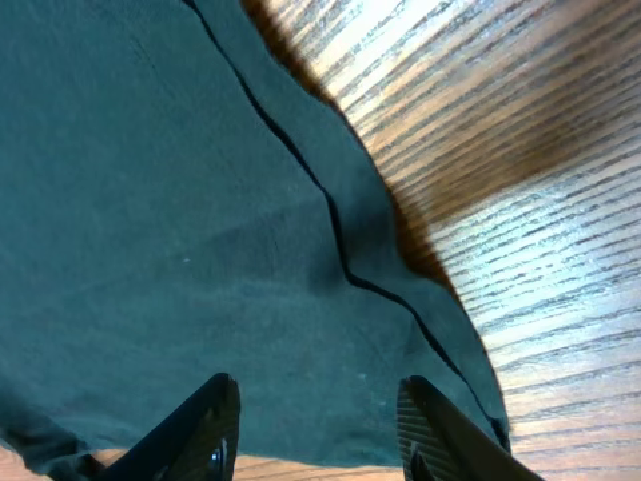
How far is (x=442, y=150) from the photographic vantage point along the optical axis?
3.92 inches

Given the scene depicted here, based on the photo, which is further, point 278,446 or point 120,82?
point 278,446

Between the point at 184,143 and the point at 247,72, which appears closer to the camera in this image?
the point at 247,72

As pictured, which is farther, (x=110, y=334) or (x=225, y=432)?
(x=110, y=334)

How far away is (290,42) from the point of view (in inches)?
3.88

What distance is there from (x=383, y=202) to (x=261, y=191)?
3.6 centimetres

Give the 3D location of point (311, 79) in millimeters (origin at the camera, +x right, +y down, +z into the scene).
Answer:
(-2, -38, 102)

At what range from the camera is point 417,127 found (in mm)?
99

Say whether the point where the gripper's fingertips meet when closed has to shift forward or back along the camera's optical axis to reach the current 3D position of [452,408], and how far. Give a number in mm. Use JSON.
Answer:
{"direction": "back", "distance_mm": 20}

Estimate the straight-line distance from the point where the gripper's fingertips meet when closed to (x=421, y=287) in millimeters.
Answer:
46

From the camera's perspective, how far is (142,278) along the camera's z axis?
175 mm

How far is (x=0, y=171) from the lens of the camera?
17.1 centimetres

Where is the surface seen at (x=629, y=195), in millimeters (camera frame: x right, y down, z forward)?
(65, -9, 90)

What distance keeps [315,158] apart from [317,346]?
0.240ft

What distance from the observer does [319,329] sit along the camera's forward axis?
5.92 inches

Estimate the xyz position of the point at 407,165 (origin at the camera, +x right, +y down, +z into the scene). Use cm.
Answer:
(2.1, -1.8, 10.5)

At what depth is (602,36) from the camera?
0.253ft

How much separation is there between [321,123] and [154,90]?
5.0 cm

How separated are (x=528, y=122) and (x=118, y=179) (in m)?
0.13

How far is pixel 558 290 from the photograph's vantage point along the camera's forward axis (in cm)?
10.9

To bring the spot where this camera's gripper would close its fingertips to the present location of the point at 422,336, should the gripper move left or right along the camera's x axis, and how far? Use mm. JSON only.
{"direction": "right", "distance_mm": 33}

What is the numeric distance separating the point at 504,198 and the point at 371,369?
7.9 cm

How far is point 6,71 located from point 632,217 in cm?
18.0

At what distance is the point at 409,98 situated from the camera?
3.78 inches

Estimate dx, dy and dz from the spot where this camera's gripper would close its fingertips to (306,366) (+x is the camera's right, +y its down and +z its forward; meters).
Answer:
(-0.004, 0.014, 0.070)

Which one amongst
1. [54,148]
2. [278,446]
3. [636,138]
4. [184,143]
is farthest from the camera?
[278,446]

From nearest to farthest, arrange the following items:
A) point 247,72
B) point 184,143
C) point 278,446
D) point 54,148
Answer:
point 247,72 < point 184,143 < point 54,148 < point 278,446
